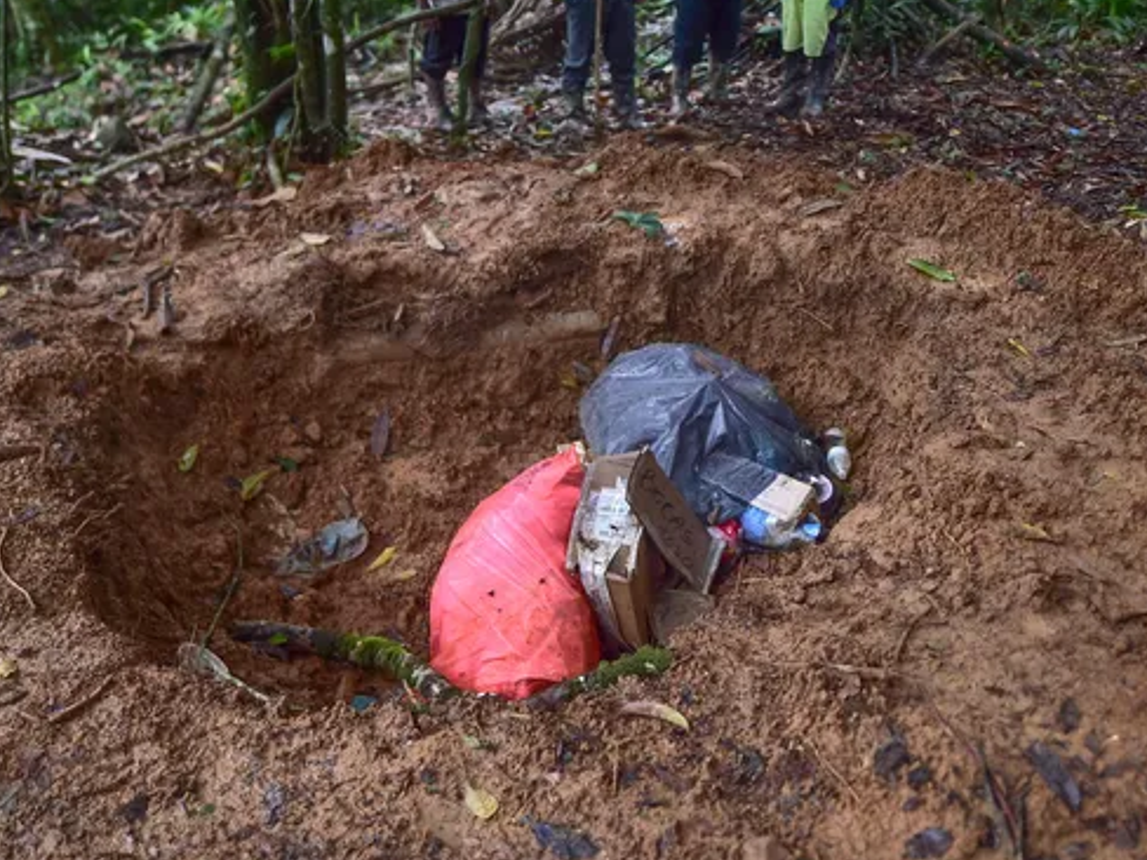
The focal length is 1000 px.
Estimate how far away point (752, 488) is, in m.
2.869
